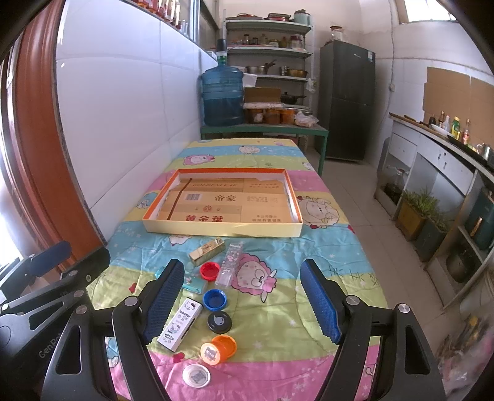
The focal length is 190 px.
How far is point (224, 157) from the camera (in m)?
0.667
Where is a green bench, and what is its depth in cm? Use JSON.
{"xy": [262, 130], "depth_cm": 108.8}
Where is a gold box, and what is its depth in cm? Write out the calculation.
Position in the image: (206, 248)
Opposite edges: (191, 261), (223, 241)
Apparent size = √((223 - 191)² + (261 - 241)²) = 38 px
Physical size ≈ 6.1 cm
Depth = focal length × physical size / apparent size = 190 × 6.1 / 38 = 30.5 cm
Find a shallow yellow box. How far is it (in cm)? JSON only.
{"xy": [222, 230], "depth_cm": 33.1}
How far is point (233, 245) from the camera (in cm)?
30.1
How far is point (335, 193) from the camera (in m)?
1.482
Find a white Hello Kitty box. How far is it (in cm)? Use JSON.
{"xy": [181, 324], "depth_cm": 19.9}
